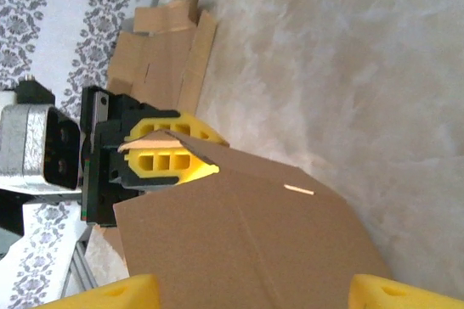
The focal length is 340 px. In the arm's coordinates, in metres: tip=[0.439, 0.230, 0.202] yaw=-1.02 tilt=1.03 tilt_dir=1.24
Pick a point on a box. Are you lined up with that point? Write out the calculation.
Box: at (255, 250)
Where the gripper would land if lowered vertically: (461, 271)
Gap right in the image ≈ -0.029 m
Gap up in the image ≈ 0.013 m
Image right, in the arm's axes = (cos(yaw), sin(yaw)) = (cos(-1.02), sin(-1.02)) = (0.523, -0.852)
Image up, in the arm's axes = (-sin(yaw), cos(yaw)) = (0.852, 0.523)
Move = gap right × image right + gap up × image up = -0.029 × (0.523, -0.852) + 0.013 × (0.852, 0.523) = (-0.004, 0.032) m
New position = tip + move = (0.439, 0.230) + (-0.004, 0.032) = (0.435, 0.262) m
Length of the move = √((-0.004)² + 0.032²) = 0.032 m
Lined up (within 0.02 m)? 0.032 ≥ 0.02, so no
